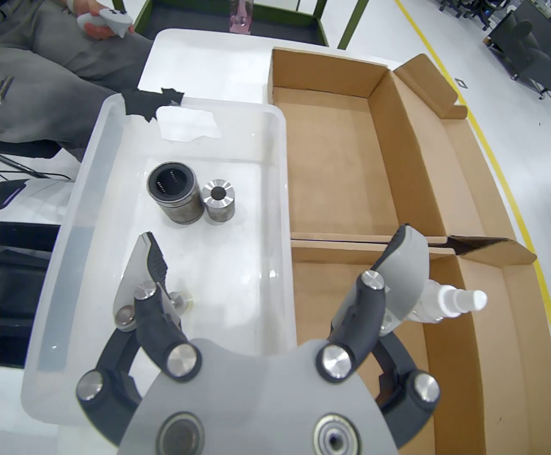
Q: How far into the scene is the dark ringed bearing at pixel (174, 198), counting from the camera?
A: 21.6 cm
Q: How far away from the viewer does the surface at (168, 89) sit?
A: 21.8 cm
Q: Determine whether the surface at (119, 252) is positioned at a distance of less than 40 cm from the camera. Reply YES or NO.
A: YES
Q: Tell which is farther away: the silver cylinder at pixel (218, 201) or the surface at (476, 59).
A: the surface at (476, 59)
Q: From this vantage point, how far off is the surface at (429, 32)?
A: 204.8 cm
